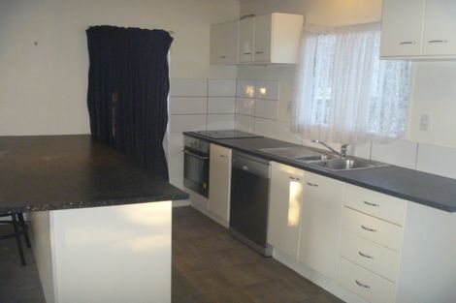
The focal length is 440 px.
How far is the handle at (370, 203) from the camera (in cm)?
256.2
